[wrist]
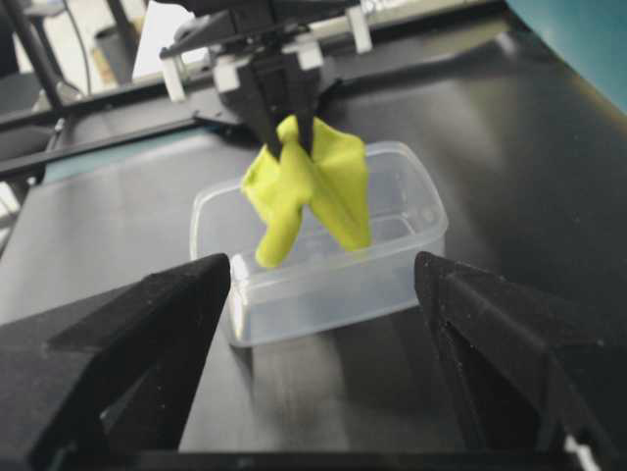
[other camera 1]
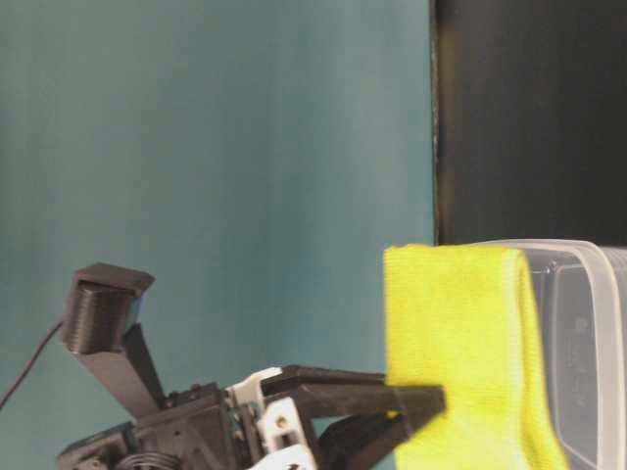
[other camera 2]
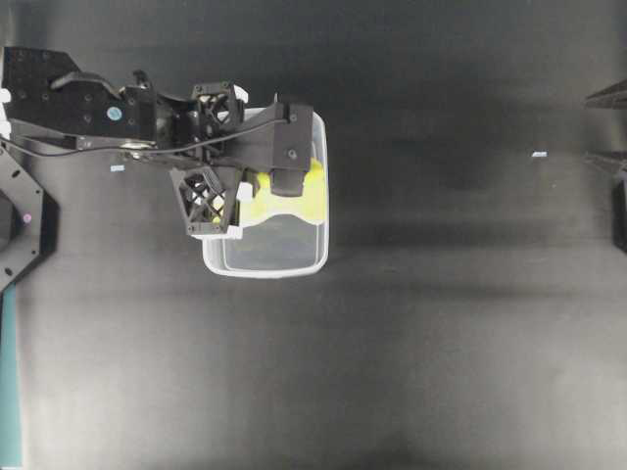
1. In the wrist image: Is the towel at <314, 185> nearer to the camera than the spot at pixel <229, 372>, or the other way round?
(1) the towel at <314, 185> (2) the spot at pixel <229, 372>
(1)
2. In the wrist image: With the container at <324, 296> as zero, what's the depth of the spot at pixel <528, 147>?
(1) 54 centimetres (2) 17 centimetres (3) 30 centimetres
(2)
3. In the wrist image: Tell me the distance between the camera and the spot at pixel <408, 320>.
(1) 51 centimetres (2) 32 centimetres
(1)
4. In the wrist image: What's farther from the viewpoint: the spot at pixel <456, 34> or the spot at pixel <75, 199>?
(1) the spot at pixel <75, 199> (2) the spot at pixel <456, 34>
(2)
